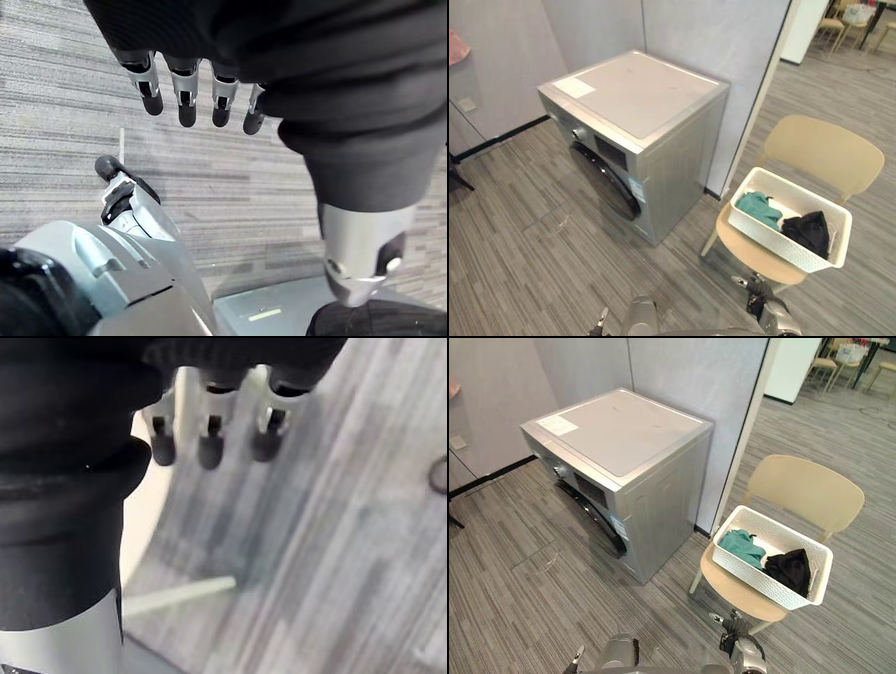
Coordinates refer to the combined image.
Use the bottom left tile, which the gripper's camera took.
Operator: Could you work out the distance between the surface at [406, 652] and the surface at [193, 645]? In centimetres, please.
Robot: 40.0
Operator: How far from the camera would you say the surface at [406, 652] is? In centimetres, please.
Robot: 58.0
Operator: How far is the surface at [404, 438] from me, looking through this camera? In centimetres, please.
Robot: 56.3
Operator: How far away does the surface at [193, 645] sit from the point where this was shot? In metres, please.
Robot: 0.712
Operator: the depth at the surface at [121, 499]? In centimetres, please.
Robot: 6.1
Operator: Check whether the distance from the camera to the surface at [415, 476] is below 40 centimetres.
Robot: No
